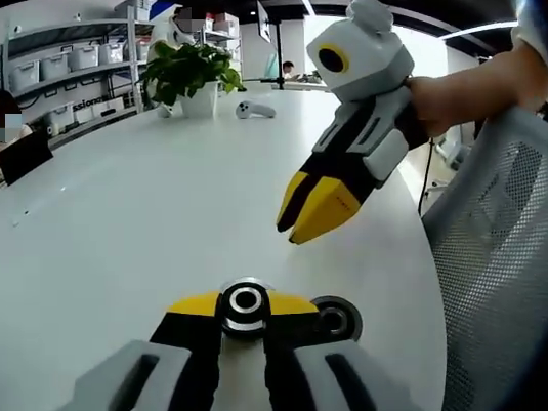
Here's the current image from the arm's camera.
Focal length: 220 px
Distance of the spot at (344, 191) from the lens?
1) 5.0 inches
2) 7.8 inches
1) 5.0 inches
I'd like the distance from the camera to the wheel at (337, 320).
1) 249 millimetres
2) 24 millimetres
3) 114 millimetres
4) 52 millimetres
3) 114 millimetres
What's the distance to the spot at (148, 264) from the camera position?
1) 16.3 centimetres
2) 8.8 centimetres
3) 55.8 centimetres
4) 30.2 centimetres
1) 16.3 centimetres
